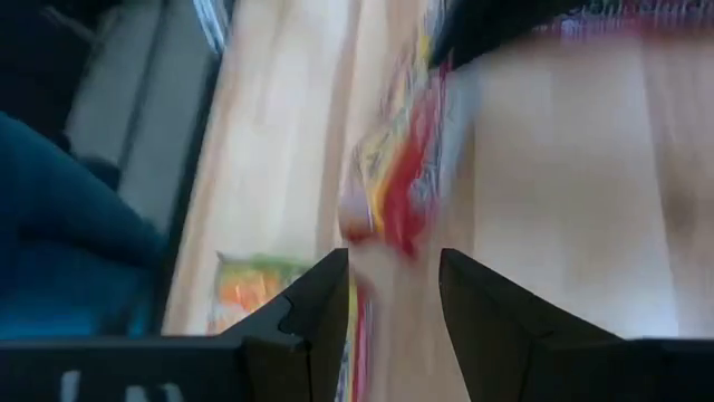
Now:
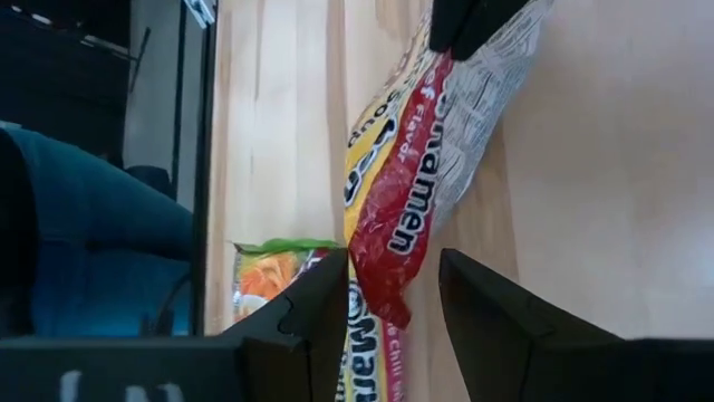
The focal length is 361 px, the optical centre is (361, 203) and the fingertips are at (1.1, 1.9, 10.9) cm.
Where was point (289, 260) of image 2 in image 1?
[272, 274]
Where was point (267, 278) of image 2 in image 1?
[249, 289]
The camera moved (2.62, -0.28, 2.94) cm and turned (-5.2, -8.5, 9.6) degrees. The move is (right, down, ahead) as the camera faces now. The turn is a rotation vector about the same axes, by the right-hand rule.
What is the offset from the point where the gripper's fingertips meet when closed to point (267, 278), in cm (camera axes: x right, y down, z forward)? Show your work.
Match in image 1: (249, 289)
Lens distortion: small
Without the rotation = (249, 289) rotated by (5.2, 8.5, -9.6) degrees = (319, 265)
Parallax in x = 319 - 267 = 52 px
Pixels from centre = 319 - 361 = -42 px
Depth = (focal length * move right - pixels from centre * move ahead) / parallax = (361 * 2.62 - (-42) * 2.94) / 52 = (945.82 - (-123.48)) / 52 = 1069.3 / 52 = 20.6 cm
Right of the camera = (x - centre x) * depth / focal length = (267 - 361) * 20.6 / 361 = -5.4 cm
Down from the camera = (y - centre y) * depth / focal length = (278 - 203) * 20.6 / 361 = 4.3 cm
From the fingertips = (right, down, depth) - fingertips = (-5.4, 4.3, 20.6) - (1.1, 1.9, 10.9) = (-6.5, 2.4, 9.7) cm
Would the fingertips close on that exact spot? no
